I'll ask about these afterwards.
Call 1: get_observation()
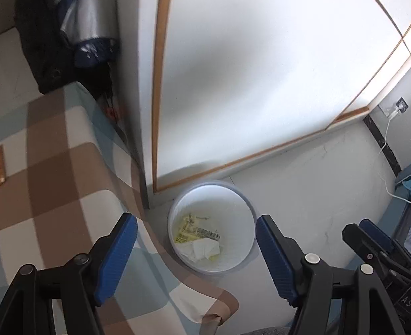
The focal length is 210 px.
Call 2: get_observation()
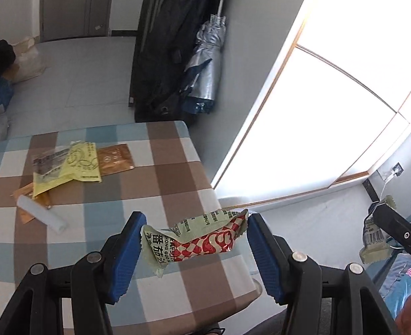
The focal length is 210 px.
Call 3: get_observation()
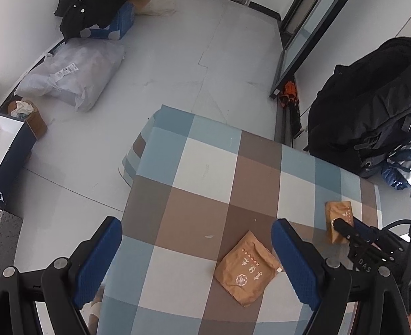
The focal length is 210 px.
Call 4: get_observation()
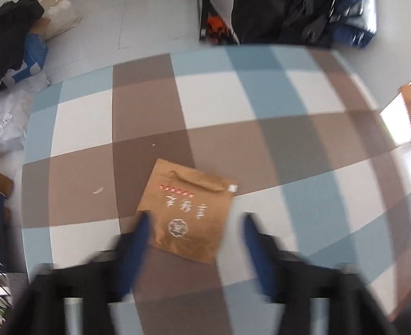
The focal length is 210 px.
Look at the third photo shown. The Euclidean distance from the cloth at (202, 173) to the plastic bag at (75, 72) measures 0.69 metres.
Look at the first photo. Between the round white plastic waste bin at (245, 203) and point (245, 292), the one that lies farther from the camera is point (245, 292).
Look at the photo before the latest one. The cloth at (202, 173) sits 0.23 metres from the camera.
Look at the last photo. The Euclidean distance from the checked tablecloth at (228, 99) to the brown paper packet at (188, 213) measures 0.11 metres.
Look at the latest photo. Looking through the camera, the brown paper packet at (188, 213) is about 0.14 metres away.
